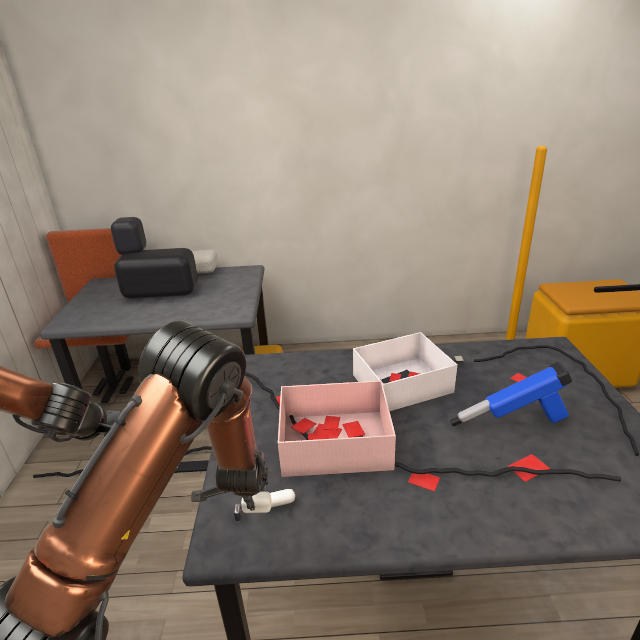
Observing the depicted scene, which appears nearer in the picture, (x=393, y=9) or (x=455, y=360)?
(x=455, y=360)

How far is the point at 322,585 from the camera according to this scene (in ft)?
5.733

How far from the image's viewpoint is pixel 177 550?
1902 mm

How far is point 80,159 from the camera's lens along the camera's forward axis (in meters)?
2.652

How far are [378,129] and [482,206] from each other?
781 millimetres

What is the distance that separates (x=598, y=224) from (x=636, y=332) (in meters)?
0.800

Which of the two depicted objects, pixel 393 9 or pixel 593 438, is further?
pixel 393 9

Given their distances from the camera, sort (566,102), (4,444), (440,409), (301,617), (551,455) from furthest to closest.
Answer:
(566,102) → (4,444) → (301,617) → (440,409) → (551,455)

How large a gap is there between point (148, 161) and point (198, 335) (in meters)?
2.453

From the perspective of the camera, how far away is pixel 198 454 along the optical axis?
7.772 ft

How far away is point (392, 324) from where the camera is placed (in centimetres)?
322.0

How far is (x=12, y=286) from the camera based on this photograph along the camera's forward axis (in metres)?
2.358

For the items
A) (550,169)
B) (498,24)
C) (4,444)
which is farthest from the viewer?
(550,169)

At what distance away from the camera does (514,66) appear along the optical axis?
8.228 feet

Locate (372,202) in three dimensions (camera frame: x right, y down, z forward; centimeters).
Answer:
(31.0, -69.4, 282.2)

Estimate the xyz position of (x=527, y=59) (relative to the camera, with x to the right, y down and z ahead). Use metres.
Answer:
(1.083, -1.359, 2.494)

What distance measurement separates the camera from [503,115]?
8.595 feet

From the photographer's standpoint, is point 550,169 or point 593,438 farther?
point 550,169

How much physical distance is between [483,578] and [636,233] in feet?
7.753

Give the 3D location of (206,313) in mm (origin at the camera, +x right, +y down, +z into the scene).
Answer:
(-543, -31, 2285)

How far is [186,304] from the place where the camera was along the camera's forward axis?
7.817 ft

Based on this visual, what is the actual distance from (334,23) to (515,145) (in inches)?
46.66

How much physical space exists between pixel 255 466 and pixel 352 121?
7.493ft
